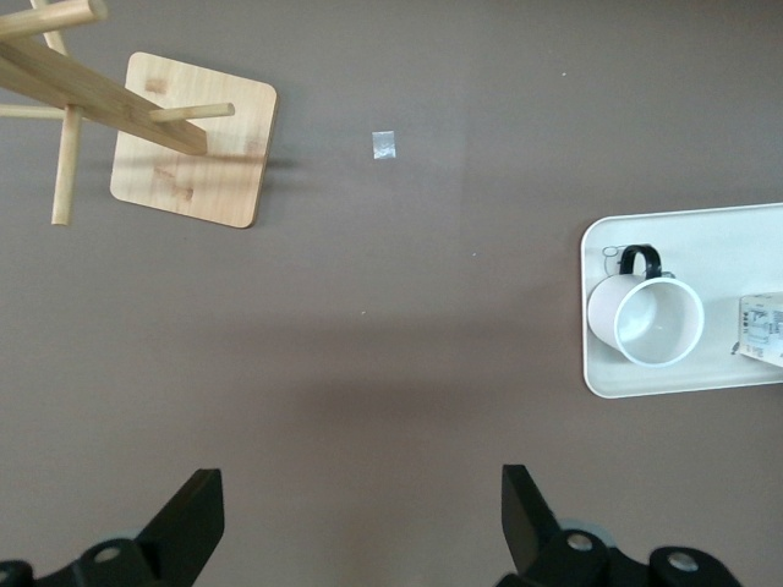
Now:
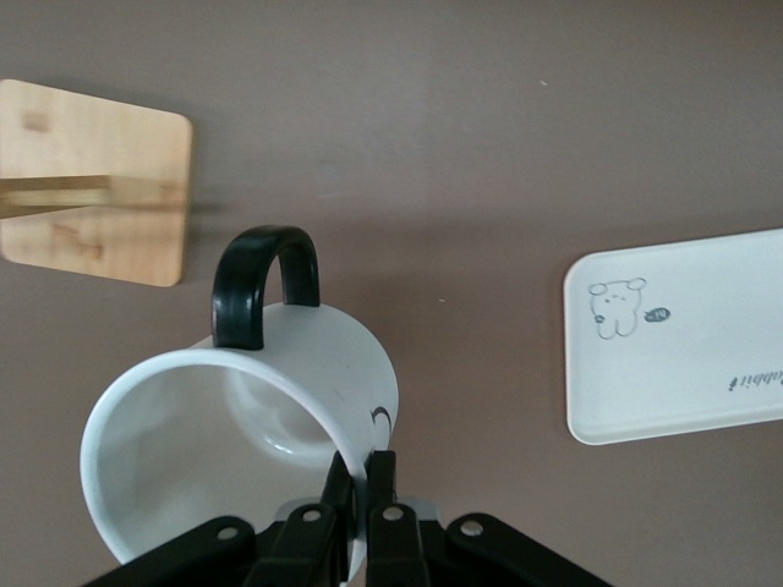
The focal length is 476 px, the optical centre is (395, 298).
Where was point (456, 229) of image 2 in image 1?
[489, 191]
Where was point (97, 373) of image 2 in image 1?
[170, 304]
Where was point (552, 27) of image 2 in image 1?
[571, 30]
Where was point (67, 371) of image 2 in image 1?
[146, 300]
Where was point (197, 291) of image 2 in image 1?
[265, 235]
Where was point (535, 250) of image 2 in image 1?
[555, 213]
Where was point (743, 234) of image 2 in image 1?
[737, 208]
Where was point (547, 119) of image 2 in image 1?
[566, 103]
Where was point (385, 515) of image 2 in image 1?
on the gripper
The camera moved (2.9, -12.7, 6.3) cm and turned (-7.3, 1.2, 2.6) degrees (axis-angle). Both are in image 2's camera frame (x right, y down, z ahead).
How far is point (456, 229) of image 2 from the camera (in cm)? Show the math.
In image 1: (489, 191)
Lens distortion: small
With the camera's turn undone = (489, 191) rotated by (7.3, -1.2, -2.6) degrees = (476, 121)
Disparity in y = 121 − 229 = -108 px
Pixels from centre = 121 − 298 = -177 px
Depth = (focal length × move down − pixels from centre × move ahead) / disparity = (476 × (-12.7) − (-177) × 6.3) / (-108) = (-6045.2 − (-1115.1)) / (-108) = -4930.1 / (-108) = 45.6 cm
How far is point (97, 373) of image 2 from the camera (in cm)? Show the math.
In image 1: (170, 304)
Lens distortion: small
With the camera's turn undone = (170, 304) rotated by (7.3, -1.2, -2.6) degrees = (156, 254)
Disparity in y = 254 − 373 = -119 px
Pixels from centre = 254 − 298 = -44 px
Depth = (focal length × move down − pixels from centre × move ahead) / disparity = (476 × (-12.7) − (-44) × 6.3) / (-119) = (-6045.2 − (-277.2)) / (-119) = -5768 / (-119) = 48.5 cm
